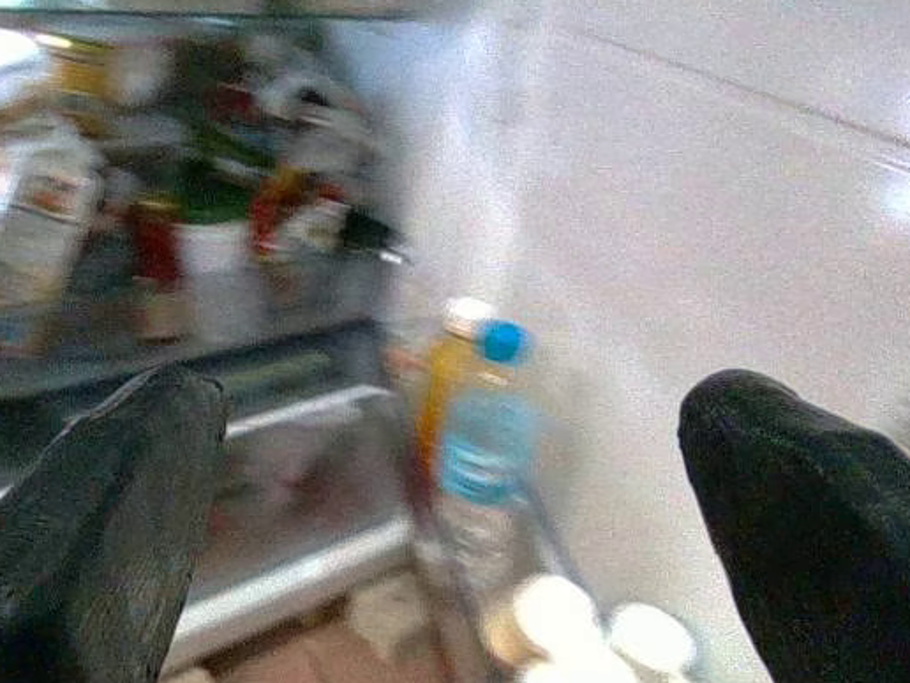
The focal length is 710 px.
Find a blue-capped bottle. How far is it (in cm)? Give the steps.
Position in the image: (489, 431)
Edge pixels: (441, 449), (530, 462)
Apparent span = sqrt((530 - 441)**2 + (462 - 449)**2) = 90 px
Real span ~ 6.1 cm
Distance = focal length * real span / apparent span = 710 * 6.1 / 90 = 48.1 cm
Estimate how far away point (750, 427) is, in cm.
8.3
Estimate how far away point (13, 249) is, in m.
0.619
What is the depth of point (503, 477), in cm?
47.2
